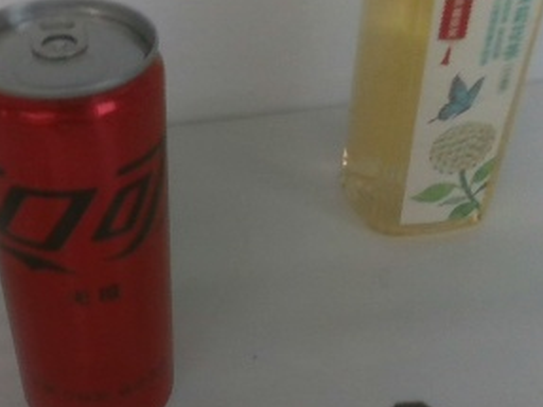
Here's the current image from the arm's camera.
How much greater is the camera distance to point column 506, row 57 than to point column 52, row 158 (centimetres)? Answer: Roughly 13.2 centimeters.
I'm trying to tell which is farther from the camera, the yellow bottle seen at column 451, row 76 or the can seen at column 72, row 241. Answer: The yellow bottle is further away.
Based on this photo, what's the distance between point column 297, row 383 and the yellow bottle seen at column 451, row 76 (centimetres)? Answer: About 13.1 centimeters, straight-line.
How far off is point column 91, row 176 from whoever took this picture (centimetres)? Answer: Its depth is about 21.8 centimeters.
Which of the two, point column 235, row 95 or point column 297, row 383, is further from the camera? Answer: Point column 235, row 95 is farther.
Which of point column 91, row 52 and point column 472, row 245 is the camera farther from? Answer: Point column 472, row 245.
